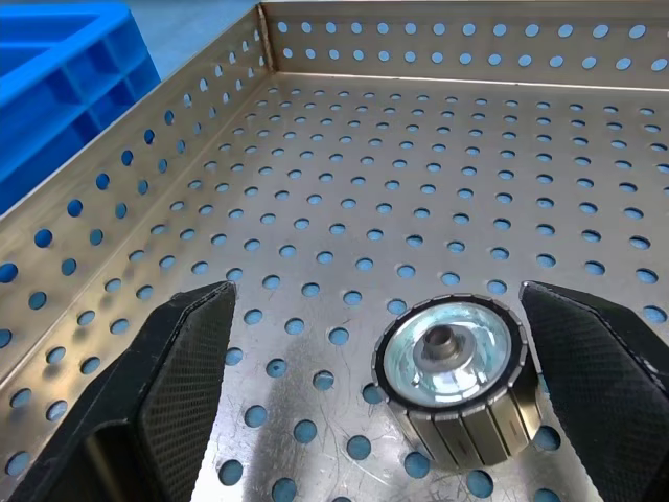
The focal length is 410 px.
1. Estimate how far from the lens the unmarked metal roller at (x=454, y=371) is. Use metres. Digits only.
0.094
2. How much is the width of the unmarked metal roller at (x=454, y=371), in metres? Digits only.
0.034
